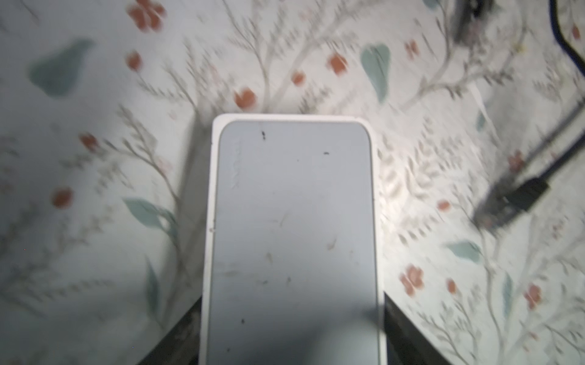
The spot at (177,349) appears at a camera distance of 64 millimetres.
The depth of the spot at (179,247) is 105 millimetres.
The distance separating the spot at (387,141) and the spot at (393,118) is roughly 14 millimetres.
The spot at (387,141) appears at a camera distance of 124 millimetres.
